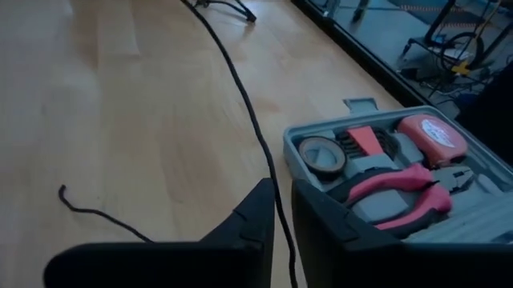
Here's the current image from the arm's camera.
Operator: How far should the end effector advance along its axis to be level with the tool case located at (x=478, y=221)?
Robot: 7.1 cm
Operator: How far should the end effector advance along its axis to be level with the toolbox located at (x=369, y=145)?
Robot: 13.4 cm
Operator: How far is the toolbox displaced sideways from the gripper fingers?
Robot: right 9.4 cm
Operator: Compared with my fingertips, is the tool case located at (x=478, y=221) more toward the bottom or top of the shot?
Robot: bottom
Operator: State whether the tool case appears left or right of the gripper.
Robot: right
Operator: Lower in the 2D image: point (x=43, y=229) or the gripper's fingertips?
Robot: point (x=43, y=229)
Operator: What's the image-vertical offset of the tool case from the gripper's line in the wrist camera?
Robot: down 7.0 cm
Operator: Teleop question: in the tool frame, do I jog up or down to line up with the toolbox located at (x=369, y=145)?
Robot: down
